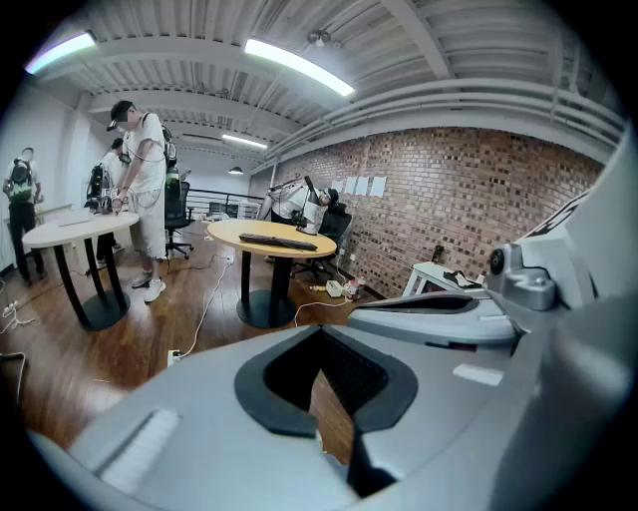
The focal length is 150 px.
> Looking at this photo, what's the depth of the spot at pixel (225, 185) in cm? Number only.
477
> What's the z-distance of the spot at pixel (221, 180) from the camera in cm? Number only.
461
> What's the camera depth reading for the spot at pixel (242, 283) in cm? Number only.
130
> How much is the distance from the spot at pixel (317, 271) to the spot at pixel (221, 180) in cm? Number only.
507
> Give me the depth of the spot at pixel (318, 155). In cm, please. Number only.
312
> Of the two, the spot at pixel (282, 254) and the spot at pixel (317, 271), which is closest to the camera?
spot at pixel (282, 254)
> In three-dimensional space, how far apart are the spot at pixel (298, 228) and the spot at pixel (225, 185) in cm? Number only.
516
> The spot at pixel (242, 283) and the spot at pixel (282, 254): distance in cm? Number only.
82
